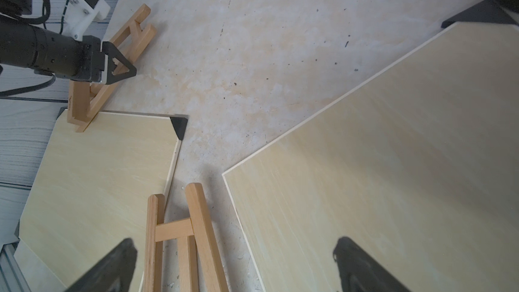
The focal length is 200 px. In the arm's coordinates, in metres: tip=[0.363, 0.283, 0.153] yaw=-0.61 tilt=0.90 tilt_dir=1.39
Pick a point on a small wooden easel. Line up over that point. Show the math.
Small wooden easel: at (193, 232)
Spot straight below the gripper: (300, 218)
Gap right in the image ≈ -0.115 m
Gap up in the image ≈ -0.017 m
Image right, in the arm's axes = (cos(yaw), sin(yaw)) = (cos(-0.61), sin(-0.61)) = (0.820, -0.573)
Image up, in the arm's axes = (-sin(yaw), cos(yaw)) = (0.573, 0.820)
Move = gap right × image right + gap up × image up = -0.115 × (0.820, -0.573) + (-0.017) × (0.573, 0.820) = (-0.104, 0.052) m
Target = tip + move = (0.363, 0.283) + (-0.104, 0.052) = (0.259, 0.335) m
Distance to move = √((-0.104)² + 0.052²) = 0.116 m
Lined up before moving (within 0.02 m)? 0.116 ≥ 0.02, so no
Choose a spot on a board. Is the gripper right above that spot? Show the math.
Board: at (400, 171)
Spot straight below the gripper: (300, 218)
Gap right in the image ≈ 0.091 m
Gap up in the image ≈ 0.039 m
Image right, in the arm's axes = (cos(yaw), sin(yaw)) = (cos(-0.61), sin(-0.61)) = (0.820, -0.573)
Image up, in the arm's axes = (-sin(yaw), cos(yaw)) = (0.573, 0.820)
Move = gap right × image right + gap up × image up = 0.091 × (0.820, -0.573) + 0.039 × (0.573, 0.820) = (0.097, -0.020) m
Target = tip + move = (0.363, 0.283) + (0.097, -0.020) = (0.460, 0.263) m
Distance to move = √(0.097² + (-0.020)²) = 0.099 m
Lined up (within 0.02 m)? 0.099 ≥ 0.02, so no
